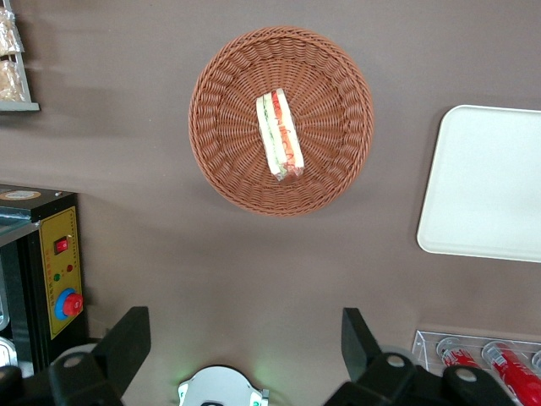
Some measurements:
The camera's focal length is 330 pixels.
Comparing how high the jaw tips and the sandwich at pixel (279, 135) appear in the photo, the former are lower.
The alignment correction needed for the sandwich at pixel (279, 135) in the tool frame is 2.4 centimetres to the right and 10.3 centimetres up.
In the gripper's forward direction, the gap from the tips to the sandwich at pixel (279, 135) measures 34.2 centimetres.
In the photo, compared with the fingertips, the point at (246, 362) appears lower.
